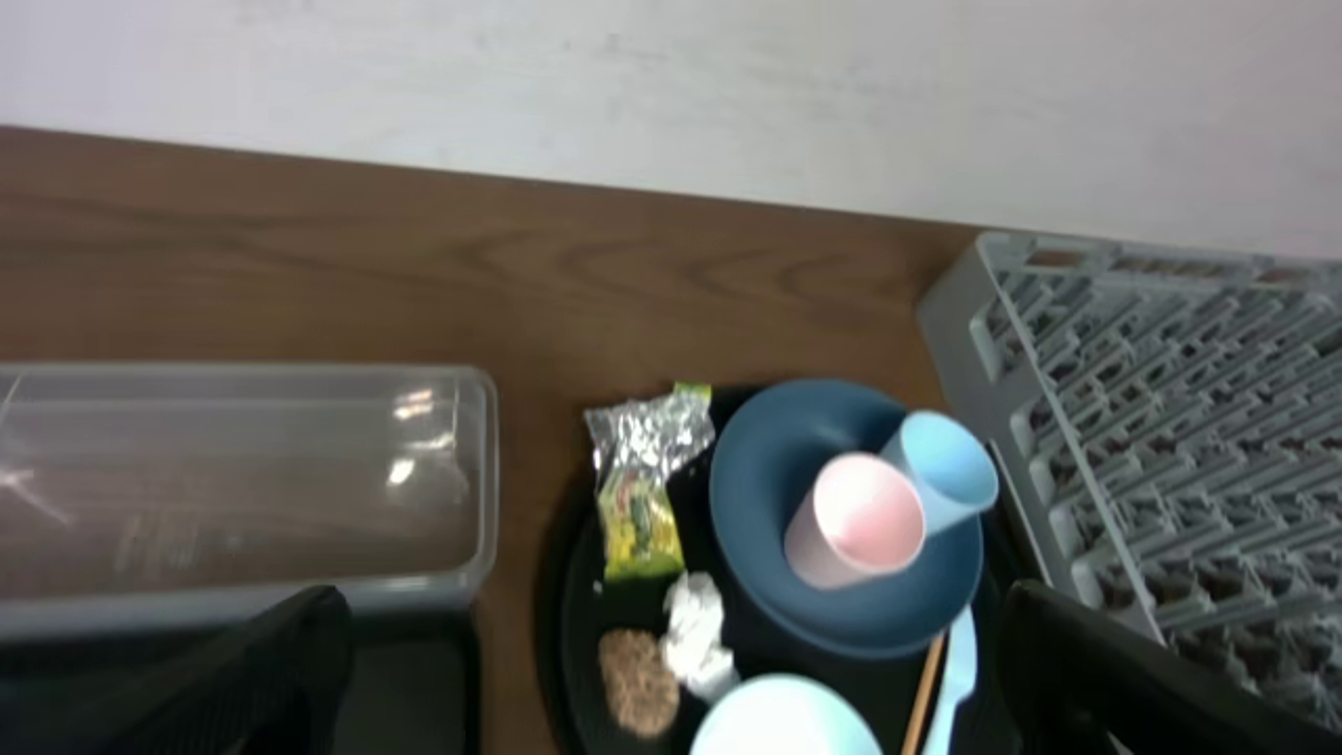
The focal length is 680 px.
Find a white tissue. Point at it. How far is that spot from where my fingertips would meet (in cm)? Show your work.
Where the fingertips would meet: pixel (668, 620), depth ≈ 9.5 cm
White tissue: pixel (697, 659), depth ≈ 40.3 cm
Ahead = object depth - fingertip depth = 40.3 - 9.5 = 30.8 cm
Right of the fingertips ≈ 1.4 cm
Down from the fingertips ≈ 13.3 cm
Distance = sqrt(ahead^2 + right^2 + down^2) = sqrt(30.8^2 + 1.4^2 + 13.3^2) = 33.6 cm
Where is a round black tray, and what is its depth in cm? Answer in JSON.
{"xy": [583, 607], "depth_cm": 44.1}
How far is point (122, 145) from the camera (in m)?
0.567
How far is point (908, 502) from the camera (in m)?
0.440
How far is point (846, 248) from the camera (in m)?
0.692
